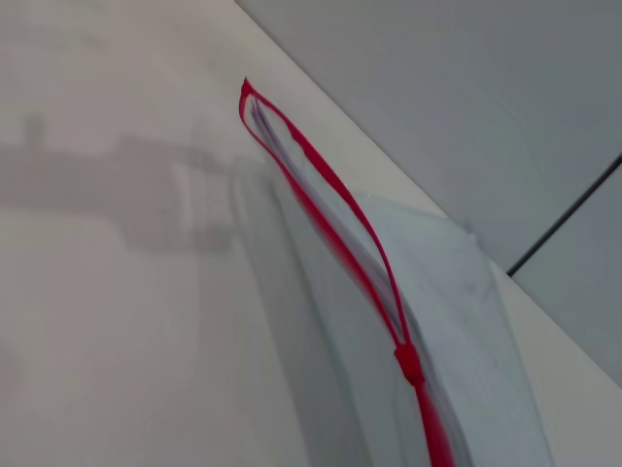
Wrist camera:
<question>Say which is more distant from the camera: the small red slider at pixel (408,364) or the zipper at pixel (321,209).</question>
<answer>zipper</answer>
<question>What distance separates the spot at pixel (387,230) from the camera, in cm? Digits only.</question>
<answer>41.9</answer>
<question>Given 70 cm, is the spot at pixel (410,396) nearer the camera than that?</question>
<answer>yes</answer>
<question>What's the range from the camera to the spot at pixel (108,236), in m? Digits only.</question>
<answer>0.315</answer>
